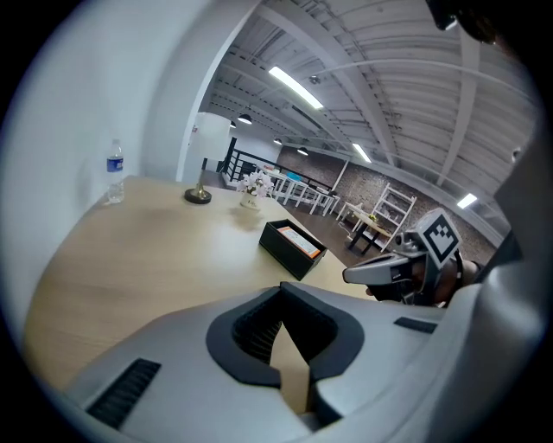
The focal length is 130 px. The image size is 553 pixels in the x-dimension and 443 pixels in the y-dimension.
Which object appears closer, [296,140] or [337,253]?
[337,253]

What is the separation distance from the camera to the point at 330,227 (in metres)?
3.729

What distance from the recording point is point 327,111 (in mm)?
3026

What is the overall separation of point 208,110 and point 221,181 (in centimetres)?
352.1

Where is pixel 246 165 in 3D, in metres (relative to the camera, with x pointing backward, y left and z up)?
(-4.171, 1.067, 1.884)

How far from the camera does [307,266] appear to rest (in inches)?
14.72

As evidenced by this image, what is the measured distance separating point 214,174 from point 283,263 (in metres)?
4.585

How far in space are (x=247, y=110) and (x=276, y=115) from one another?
4.839 feet

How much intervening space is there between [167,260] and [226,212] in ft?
1.174

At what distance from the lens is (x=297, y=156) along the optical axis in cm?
615.0

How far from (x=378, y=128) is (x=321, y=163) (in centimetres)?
374.4

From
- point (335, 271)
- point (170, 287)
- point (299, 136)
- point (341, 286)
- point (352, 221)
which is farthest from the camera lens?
point (299, 136)

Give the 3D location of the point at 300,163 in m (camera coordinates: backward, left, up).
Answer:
(-6.240, -1.123, 2.942)

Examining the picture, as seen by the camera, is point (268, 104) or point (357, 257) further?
point (268, 104)

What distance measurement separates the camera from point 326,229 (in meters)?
3.463

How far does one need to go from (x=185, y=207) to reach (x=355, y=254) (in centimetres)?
332.3

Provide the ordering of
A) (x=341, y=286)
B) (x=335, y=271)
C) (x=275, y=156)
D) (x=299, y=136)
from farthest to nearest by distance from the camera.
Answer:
(x=275, y=156) → (x=299, y=136) → (x=335, y=271) → (x=341, y=286)

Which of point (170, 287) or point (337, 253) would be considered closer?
point (170, 287)

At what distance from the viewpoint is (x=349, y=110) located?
2.511 meters

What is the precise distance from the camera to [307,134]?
505.4 centimetres

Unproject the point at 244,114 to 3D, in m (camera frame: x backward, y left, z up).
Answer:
(-3.724, 1.183, 3.707)

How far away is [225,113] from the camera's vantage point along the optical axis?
4459mm

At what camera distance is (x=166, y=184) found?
22.35 inches
